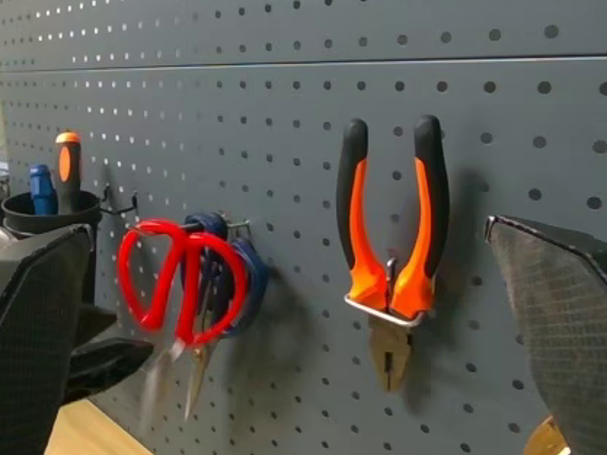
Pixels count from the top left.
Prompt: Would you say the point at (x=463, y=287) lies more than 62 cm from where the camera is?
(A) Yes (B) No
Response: B

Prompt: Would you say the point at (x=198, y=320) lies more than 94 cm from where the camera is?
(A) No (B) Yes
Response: A

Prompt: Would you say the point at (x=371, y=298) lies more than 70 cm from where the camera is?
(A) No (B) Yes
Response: A

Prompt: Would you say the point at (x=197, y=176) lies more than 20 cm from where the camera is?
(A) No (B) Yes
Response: B

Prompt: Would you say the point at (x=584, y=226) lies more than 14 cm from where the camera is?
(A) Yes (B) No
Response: A

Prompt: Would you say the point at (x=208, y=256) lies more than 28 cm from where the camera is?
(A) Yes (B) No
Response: A

